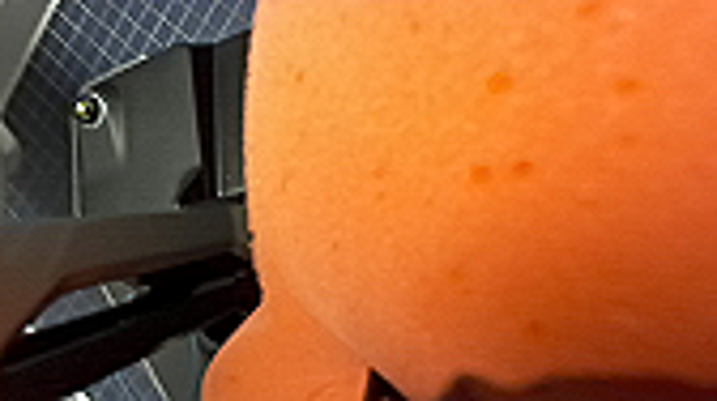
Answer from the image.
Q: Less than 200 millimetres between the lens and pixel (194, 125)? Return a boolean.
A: False
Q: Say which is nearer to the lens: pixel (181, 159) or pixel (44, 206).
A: pixel (181, 159)
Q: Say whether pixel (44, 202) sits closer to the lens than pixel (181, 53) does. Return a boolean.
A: False
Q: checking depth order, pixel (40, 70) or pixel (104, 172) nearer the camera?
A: pixel (104, 172)
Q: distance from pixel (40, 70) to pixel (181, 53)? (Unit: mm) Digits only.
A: 763
